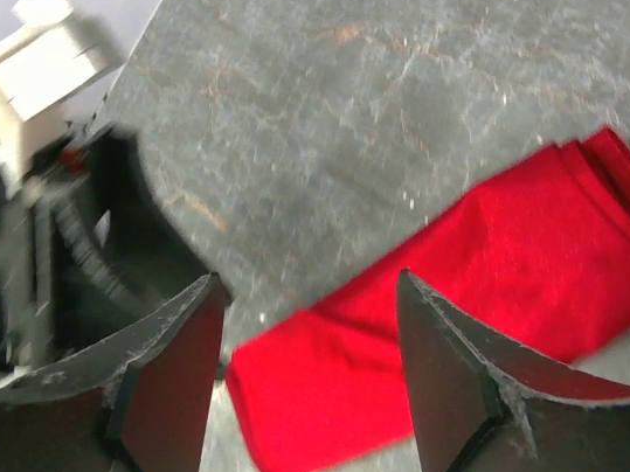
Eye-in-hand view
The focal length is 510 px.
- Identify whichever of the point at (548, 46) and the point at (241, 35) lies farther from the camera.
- It's the point at (241, 35).
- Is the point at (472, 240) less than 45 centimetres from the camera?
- Yes.
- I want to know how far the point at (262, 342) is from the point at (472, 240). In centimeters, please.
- Estimated: 14.4 centimetres.
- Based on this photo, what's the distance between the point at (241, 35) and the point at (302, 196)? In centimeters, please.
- ~17.1 centimetres
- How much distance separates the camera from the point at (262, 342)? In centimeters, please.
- About 31.2 centimetres.
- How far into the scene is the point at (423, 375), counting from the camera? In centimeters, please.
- Maybe 11.5 centimetres.
